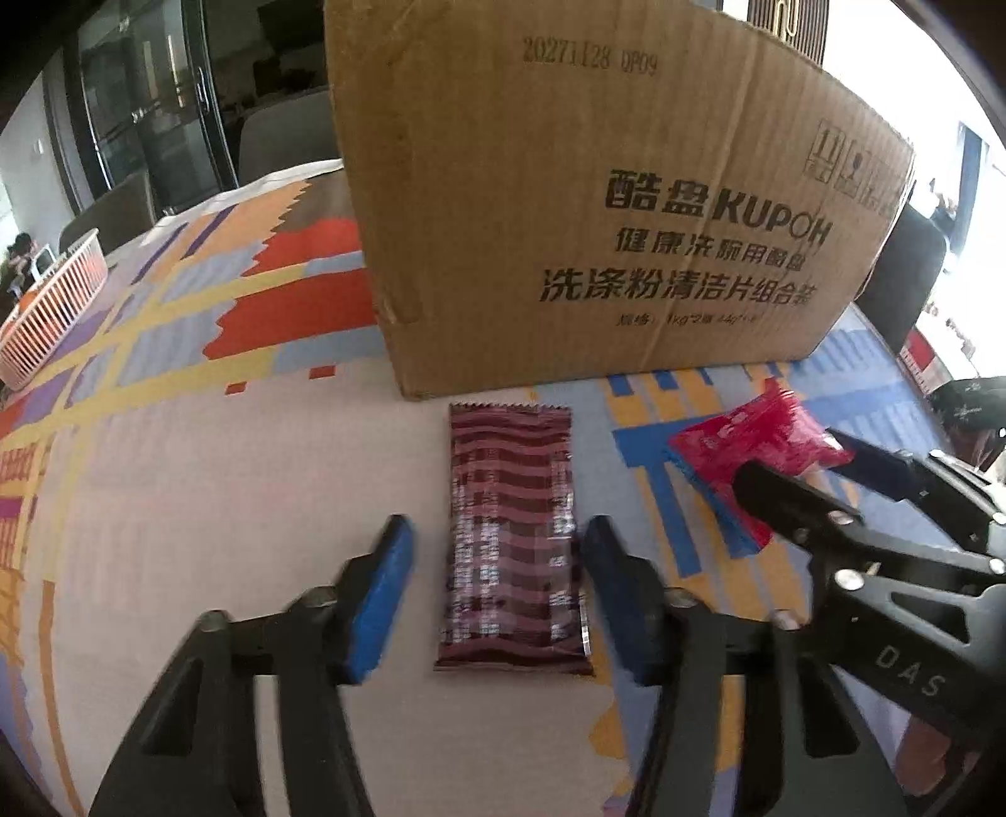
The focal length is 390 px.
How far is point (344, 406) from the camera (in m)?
0.157
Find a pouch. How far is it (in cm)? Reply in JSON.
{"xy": [747, 453], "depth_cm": 12.4}
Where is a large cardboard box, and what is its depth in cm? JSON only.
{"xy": [598, 208], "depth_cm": 9.2}
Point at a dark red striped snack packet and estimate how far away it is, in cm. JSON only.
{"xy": [513, 535], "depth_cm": 11.8}
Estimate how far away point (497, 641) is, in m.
0.100
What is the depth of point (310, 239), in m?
0.252
